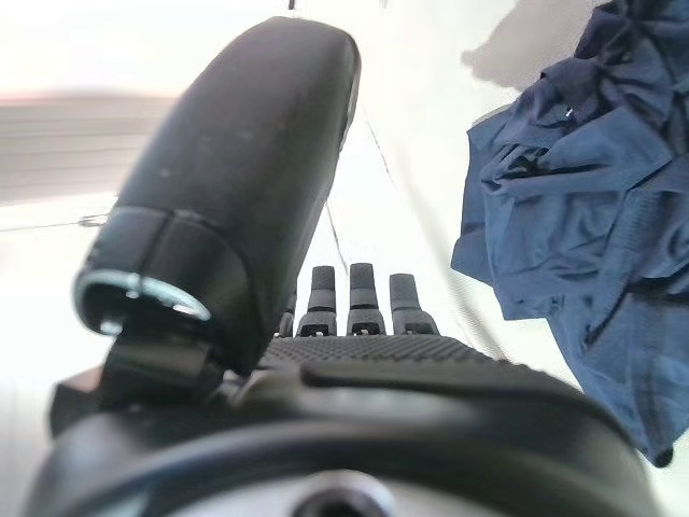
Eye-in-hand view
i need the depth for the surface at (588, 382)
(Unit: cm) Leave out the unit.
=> 28.8
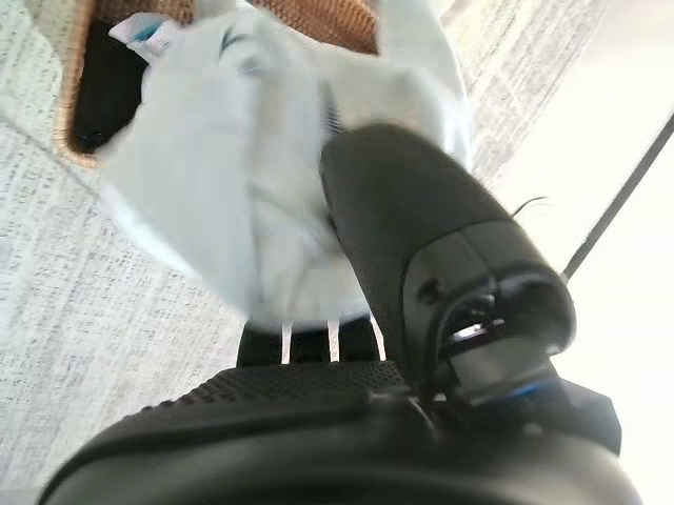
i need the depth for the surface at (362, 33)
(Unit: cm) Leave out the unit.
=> 55.0
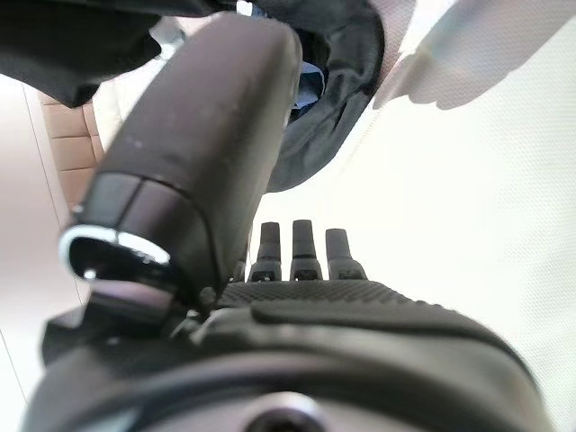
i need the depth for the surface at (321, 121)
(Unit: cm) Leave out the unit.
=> 33.1
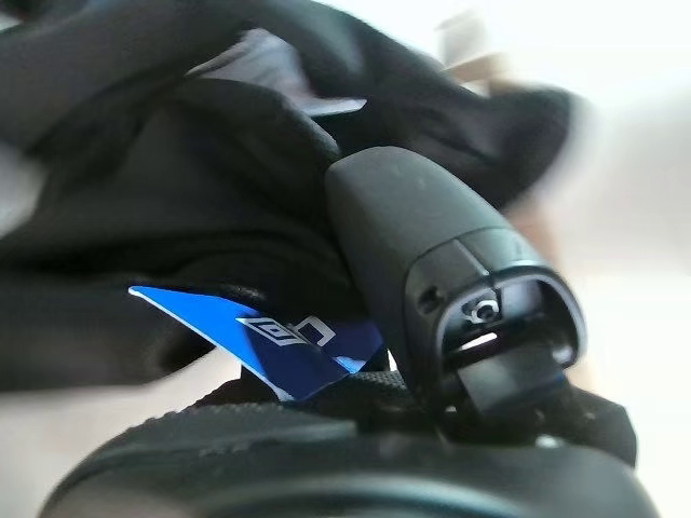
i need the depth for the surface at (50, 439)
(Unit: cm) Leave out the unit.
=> 23.3
